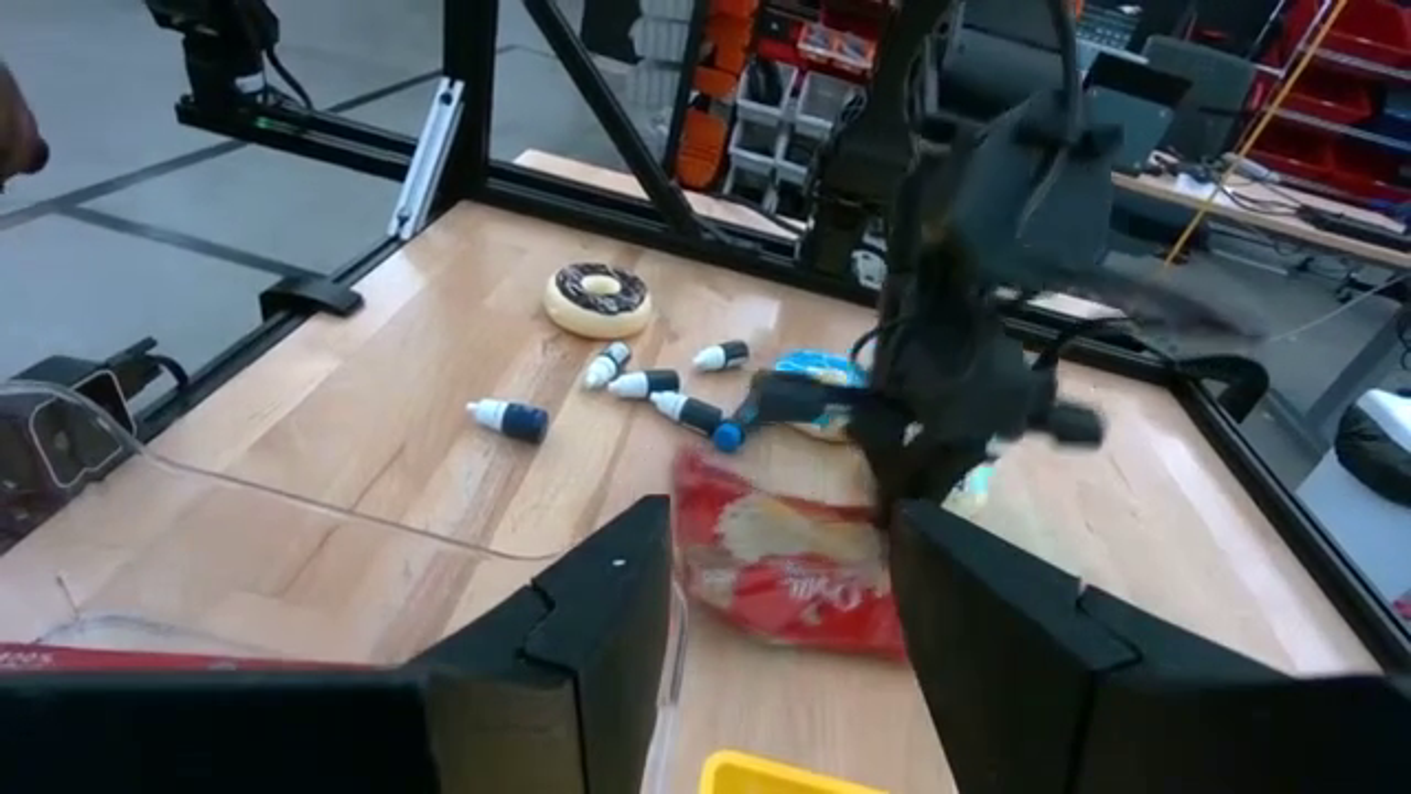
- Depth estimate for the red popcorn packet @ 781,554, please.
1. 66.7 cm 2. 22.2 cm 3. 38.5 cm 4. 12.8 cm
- 3. 38.5 cm
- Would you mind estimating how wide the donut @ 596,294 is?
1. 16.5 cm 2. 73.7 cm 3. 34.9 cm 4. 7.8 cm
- 4. 7.8 cm
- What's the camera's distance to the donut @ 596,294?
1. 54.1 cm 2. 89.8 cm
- 1. 54.1 cm
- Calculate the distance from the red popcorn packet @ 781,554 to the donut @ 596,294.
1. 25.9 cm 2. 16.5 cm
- 1. 25.9 cm
